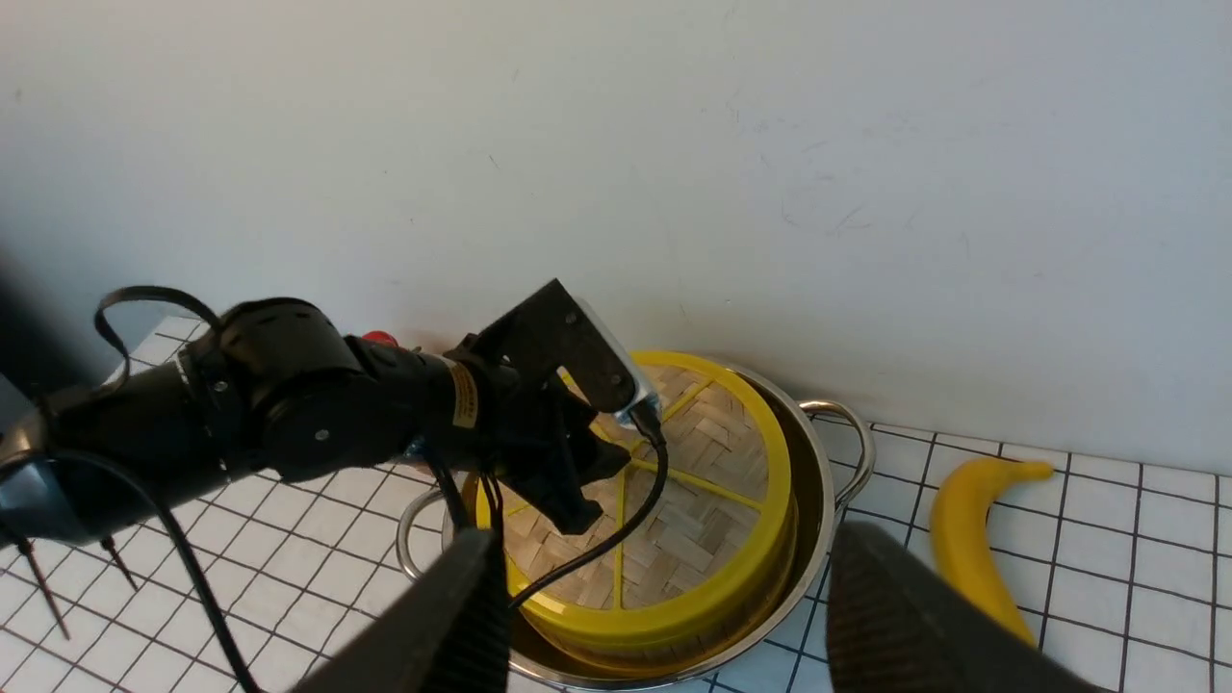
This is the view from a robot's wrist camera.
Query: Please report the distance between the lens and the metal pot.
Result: Looks like 560 millimetres.
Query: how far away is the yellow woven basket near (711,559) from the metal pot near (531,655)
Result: My estimate is 131 millimetres.
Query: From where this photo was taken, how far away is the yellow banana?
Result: It's about 587 millimetres away.
